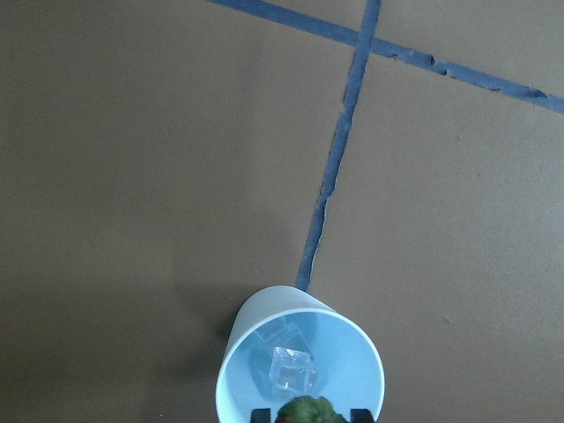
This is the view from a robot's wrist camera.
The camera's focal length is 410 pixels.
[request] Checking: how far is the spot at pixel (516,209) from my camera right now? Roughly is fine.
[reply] 29 cm
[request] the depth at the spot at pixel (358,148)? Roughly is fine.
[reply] 26 cm
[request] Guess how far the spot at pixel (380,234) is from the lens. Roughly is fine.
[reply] 27 cm
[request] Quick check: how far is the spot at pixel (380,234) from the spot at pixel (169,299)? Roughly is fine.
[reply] 14 cm
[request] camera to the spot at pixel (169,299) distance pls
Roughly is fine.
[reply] 25 cm
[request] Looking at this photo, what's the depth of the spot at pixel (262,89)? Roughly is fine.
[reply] 25 cm
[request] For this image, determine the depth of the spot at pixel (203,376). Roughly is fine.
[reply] 26 cm
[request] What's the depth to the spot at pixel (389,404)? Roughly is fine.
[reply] 28 cm
